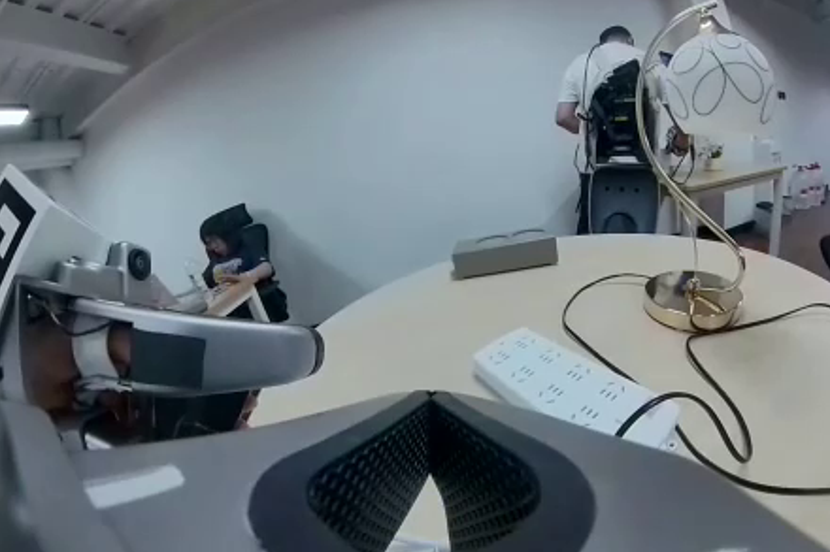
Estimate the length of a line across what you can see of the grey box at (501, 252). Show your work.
Physical size ≈ 22.8 cm
Edge pixels: (452, 260), (555, 244)
Apparent size = √((555 − 452)² + (260 − 244)²) = 104 px
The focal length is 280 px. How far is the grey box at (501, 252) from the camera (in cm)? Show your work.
Depth = focal length × physical size ÷ apparent size = 280 × 22.8 ÷ 104 = 61.4 cm
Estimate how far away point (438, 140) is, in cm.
178.7
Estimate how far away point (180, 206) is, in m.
1.74
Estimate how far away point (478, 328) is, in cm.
44.1
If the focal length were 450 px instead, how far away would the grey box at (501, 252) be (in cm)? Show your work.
Depth = focal length × physical size ÷ apparent size = 450 × 22.8 ÷ 104 = 98.7 cm
